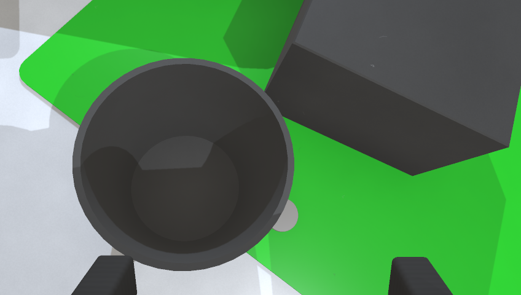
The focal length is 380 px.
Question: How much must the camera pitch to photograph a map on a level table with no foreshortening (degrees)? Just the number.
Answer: 18

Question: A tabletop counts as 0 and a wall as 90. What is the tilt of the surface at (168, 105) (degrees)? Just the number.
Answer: 85

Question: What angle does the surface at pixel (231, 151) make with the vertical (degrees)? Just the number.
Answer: 15

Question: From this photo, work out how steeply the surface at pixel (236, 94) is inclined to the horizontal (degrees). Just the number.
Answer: 89

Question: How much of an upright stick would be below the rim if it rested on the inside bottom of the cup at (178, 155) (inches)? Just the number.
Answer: 3.2

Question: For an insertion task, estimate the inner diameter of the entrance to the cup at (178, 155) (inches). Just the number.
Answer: 3.2

